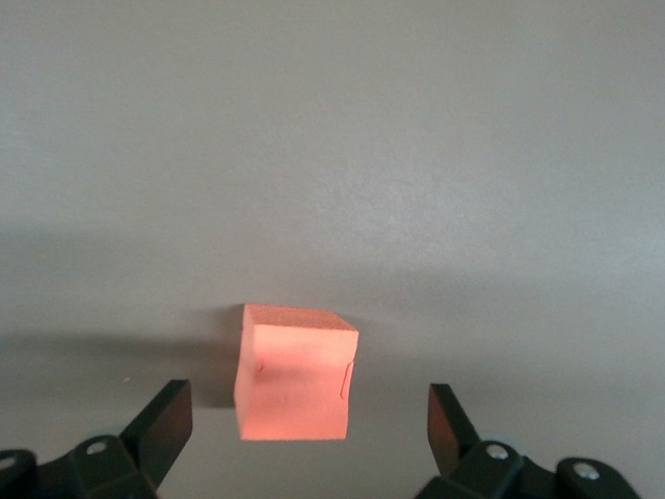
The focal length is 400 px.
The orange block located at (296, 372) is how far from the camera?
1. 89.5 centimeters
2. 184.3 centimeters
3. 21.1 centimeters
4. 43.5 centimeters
3.
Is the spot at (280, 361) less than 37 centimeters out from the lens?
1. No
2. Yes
2.
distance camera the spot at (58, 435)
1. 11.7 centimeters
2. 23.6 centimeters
2.
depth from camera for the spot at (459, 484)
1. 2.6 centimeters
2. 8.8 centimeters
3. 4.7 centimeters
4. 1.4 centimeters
2.
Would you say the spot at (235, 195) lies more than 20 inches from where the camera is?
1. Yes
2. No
2.
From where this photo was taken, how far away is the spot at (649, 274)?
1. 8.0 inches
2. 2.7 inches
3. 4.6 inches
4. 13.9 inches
4.
